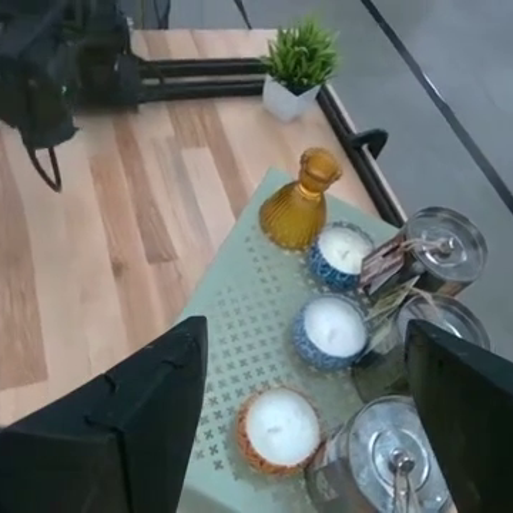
Question: I want a half-size crop that includes the blue-patterned candle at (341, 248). Which half do I discard, right or left?
Answer: left

Question: Working up from the photo's lower edge, would the tealight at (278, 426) be met later than the blue-patterned candle?
Answer: no

